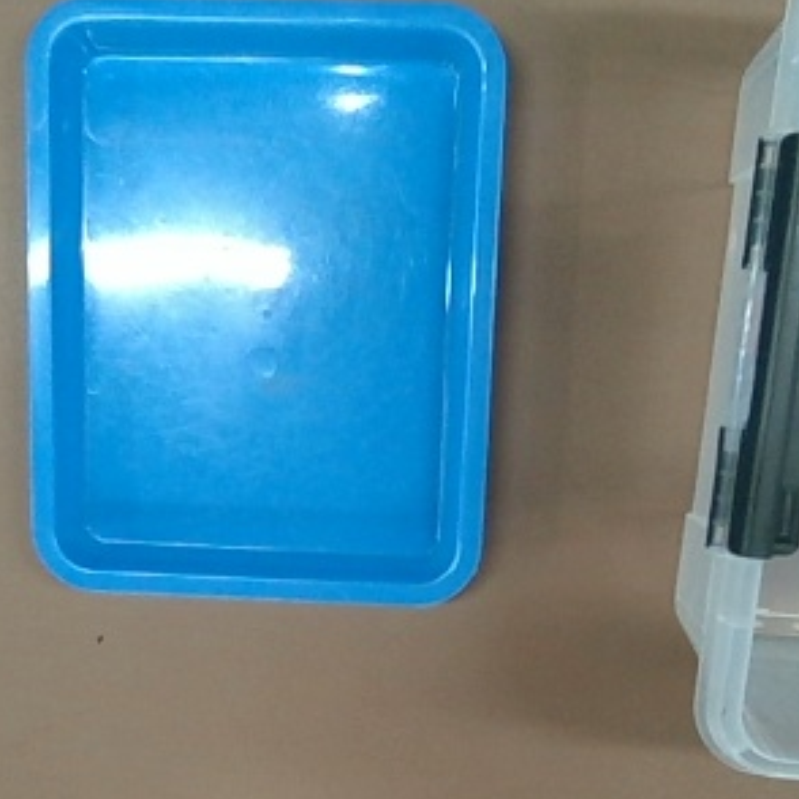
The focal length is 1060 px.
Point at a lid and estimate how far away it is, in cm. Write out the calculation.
Position in the image: (267, 175)
Endpoints: (252, 596), (267, 1)
Size in pixels = sqrt((267 - 252)**2 + (596 - 1)**2) = 595 px
Physical size ~ 32.7 cm
Depth = focal length * physical size / size in pixels = 1060 * 32.7 / 595 = 58.3 cm
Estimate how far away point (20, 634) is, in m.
0.658
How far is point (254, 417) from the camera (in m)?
0.628
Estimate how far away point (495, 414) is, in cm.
62.3
